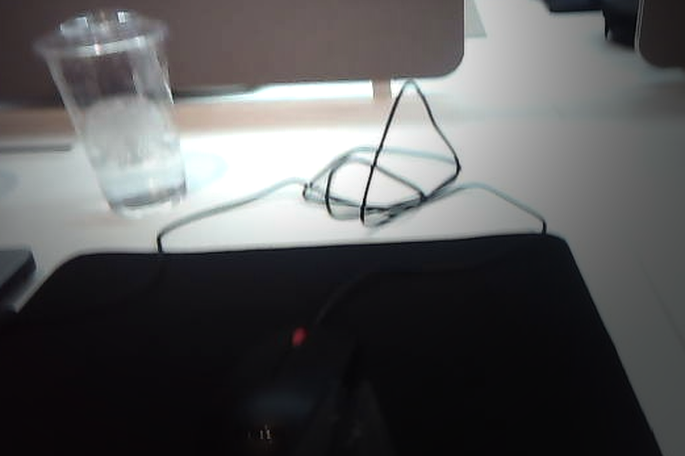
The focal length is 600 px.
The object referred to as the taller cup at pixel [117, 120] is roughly 17 cm long.
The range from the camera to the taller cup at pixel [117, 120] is 45 cm.
